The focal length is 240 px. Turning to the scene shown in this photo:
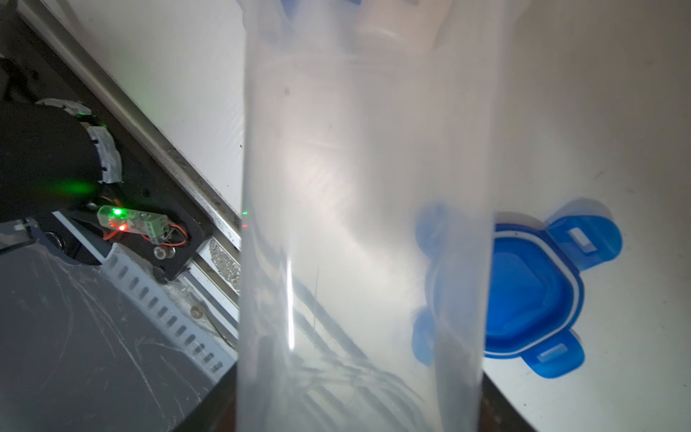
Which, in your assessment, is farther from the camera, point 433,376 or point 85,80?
point 85,80

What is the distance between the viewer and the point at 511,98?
0.419 feet

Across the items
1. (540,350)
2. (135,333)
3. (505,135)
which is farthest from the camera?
(135,333)

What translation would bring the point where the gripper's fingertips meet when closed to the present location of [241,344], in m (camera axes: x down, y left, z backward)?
(0.042, 0.082, -0.086)

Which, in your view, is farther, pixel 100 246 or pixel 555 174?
pixel 100 246

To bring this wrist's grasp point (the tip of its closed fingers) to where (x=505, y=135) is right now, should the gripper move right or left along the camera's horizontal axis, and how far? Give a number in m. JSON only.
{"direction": "right", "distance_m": 0.084}

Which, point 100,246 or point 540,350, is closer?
point 540,350

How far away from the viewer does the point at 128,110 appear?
16.9cm

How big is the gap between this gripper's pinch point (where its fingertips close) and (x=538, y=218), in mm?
127

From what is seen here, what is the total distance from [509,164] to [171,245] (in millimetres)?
227

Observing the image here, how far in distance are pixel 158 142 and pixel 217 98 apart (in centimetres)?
5.7

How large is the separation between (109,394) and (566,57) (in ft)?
1.482

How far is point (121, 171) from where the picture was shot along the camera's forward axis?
17.0 cm

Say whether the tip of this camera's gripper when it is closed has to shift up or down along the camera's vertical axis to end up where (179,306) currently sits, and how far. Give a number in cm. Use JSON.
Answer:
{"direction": "down", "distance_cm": 2.2}

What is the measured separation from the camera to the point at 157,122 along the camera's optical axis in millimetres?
168

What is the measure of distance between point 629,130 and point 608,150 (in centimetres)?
1.2

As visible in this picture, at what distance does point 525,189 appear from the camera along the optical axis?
13.8 cm

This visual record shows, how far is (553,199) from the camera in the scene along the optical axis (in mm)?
137

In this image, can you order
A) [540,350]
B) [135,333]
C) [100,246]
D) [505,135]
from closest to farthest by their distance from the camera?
[505,135] < [540,350] < [100,246] < [135,333]

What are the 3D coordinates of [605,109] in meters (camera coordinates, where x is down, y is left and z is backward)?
(-0.048, -0.129, -0.122)

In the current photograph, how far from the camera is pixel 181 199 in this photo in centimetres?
17.1

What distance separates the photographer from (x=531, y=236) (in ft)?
0.462

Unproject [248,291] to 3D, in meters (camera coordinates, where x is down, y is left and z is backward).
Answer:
(0.050, 0.069, -0.164)

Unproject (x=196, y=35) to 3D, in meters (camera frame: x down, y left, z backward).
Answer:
(-0.101, 0.094, -0.147)

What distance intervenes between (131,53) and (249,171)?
10.7 cm

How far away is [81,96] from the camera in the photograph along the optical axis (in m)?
0.163

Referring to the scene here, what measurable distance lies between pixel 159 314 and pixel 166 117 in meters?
0.154
